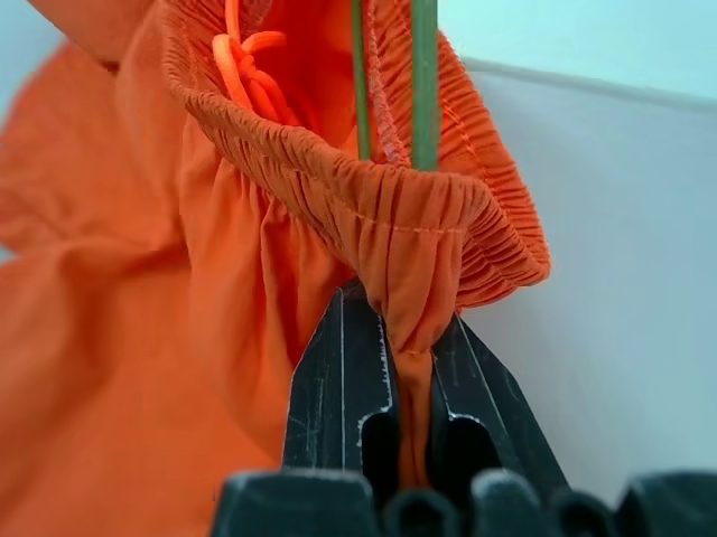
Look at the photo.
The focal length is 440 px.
If I'm looking through this camera, how far away is the point at (56, 308)? I need it in centimetres. Answer: 17.6 centimetres.
Estimate the true distance between the point at (469, 154) and the point at (254, 59). I need it in centimetres. Answer: 6.8 centimetres.
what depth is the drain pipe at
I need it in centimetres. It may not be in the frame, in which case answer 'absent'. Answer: absent
